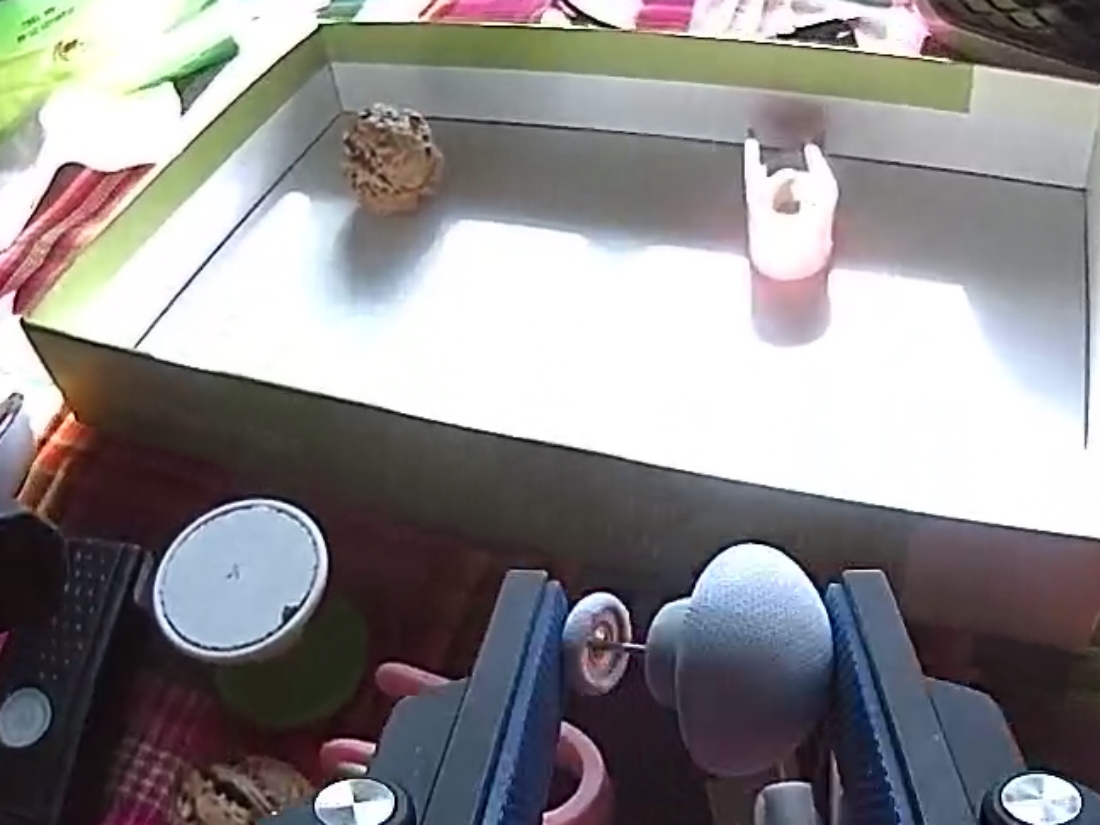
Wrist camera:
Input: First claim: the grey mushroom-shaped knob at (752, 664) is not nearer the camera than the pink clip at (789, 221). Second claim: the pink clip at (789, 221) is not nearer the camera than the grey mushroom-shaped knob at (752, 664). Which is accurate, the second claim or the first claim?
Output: the second claim
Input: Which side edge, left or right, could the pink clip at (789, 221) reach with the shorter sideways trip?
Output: right
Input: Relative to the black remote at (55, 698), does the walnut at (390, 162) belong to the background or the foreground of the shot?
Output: the background
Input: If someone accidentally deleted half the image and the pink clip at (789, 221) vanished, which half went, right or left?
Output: right
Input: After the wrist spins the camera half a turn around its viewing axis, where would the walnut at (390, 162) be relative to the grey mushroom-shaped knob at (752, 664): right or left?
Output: right
